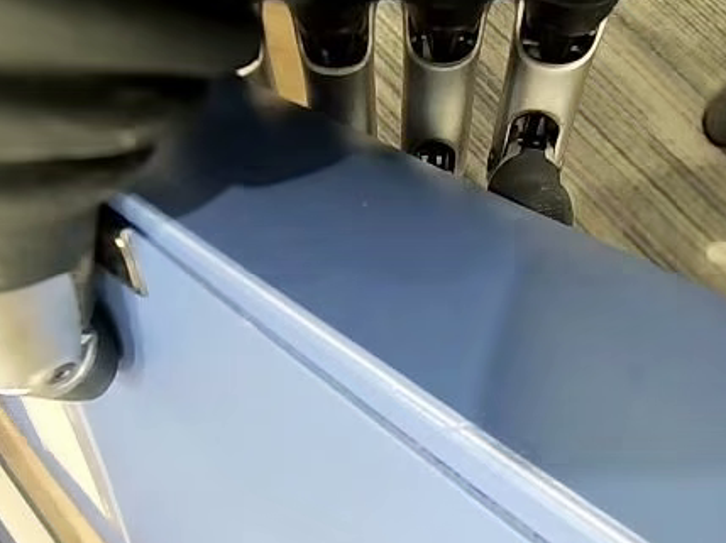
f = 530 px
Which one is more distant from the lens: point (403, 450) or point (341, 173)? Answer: point (341, 173)
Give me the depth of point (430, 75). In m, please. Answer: 0.138 meters
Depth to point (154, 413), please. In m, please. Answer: 0.117 meters
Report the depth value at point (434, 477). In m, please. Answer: 0.066 meters
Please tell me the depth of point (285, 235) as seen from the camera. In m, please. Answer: 0.081 meters
